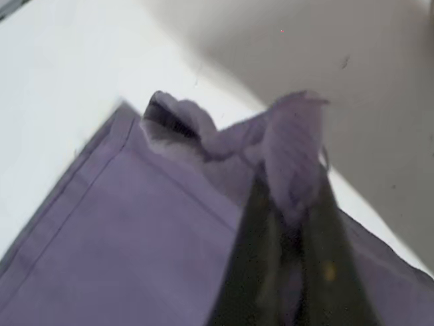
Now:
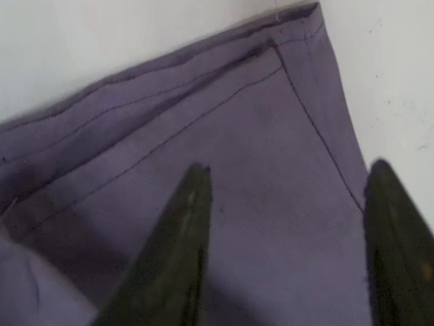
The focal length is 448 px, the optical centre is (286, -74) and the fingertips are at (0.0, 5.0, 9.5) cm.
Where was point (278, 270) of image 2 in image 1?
out of view
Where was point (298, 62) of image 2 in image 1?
[123, 174]
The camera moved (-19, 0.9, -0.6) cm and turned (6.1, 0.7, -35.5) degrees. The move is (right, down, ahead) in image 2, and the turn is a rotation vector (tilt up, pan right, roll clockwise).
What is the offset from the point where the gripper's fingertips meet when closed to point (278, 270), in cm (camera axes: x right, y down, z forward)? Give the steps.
In image 1: out of view, so can't triangulate
Depth ≈ 26.0 cm
Right of the camera ≈ -0.5 cm
Down from the camera ≈ 18.7 cm
Offset = (right, down, depth) - fingertips = (-0.5, 18.7, 26.0) - (0.0, 5.0, 9.5) = (-0.5, 13.7, 16.5) cm
Is that point where the fingertips would close? no
